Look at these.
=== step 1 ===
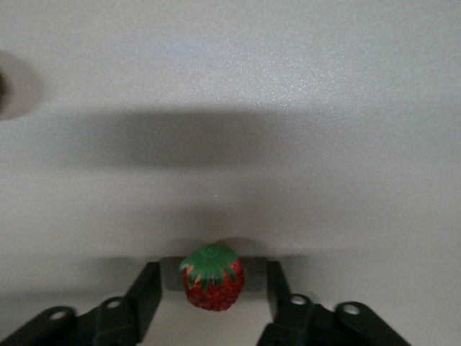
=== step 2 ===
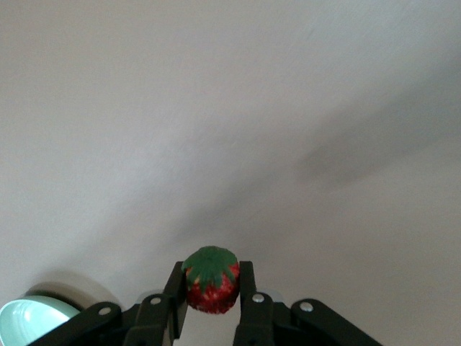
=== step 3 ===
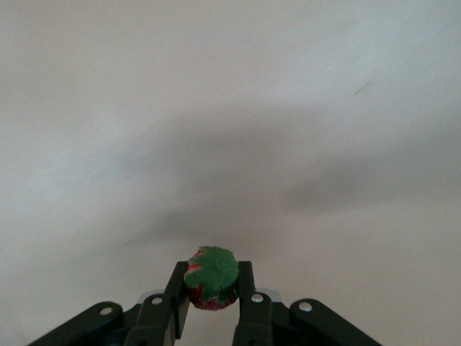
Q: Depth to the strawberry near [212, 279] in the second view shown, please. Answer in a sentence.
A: From where the picture was taken, the strawberry near [212, 279] in the second view shown is about 0.137 m away.
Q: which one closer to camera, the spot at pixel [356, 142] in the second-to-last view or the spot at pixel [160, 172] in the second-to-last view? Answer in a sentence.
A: In the depth comparison of the spot at pixel [356, 142] in the second-to-last view and the spot at pixel [160, 172] in the second-to-last view, the closer one is the spot at pixel [356, 142] in the second-to-last view.
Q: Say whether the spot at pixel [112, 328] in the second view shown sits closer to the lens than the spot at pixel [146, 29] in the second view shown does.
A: Yes
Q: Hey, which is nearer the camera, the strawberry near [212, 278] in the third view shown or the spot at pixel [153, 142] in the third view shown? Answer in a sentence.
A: Between the strawberry near [212, 278] in the third view shown and the spot at pixel [153, 142] in the third view shown, the one more in the foreground is the strawberry near [212, 278] in the third view shown.
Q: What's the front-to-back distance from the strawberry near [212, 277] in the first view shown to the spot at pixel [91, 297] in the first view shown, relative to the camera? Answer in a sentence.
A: Relative to the strawberry near [212, 277] in the first view shown, the spot at pixel [91, 297] in the first view shown is further back by 0.024 m.
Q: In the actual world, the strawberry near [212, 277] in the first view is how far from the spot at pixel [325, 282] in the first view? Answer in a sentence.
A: The direct distance between the strawberry near [212, 277] in the first view and the spot at pixel [325, 282] in the first view works out to 0.065 m.
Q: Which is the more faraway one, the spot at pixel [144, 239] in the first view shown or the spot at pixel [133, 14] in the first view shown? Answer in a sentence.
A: Between the spot at pixel [144, 239] in the first view shown and the spot at pixel [133, 14] in the first view shown, the more distant from the lens is the spot at pixel [144, 239] in the first view shown.
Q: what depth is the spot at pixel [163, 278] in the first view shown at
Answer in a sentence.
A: The spot at pixel [163, 278] in the first view shown appears at a camera distance of 0.158 m.
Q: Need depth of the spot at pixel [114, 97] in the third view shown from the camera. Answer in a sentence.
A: The range from the camera to the spot at pixel [114, 97] in the third view shown is 0.239 m.
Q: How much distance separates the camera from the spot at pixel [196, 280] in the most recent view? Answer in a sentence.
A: The distance from the camera to the spot at pixel [196, 280] in the most recent view is 0.138 m.
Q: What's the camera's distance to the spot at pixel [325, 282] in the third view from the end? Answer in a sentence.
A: The range from the camera to the spot at pixel [325, 282] in the third view from the end is 0.156 m.
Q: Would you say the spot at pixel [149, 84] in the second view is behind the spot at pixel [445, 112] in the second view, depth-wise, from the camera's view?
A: Yes
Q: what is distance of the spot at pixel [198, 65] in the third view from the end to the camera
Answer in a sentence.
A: From the lens, the spot at pixel [198, 65] in the third view from the end is about 0.132 m away.
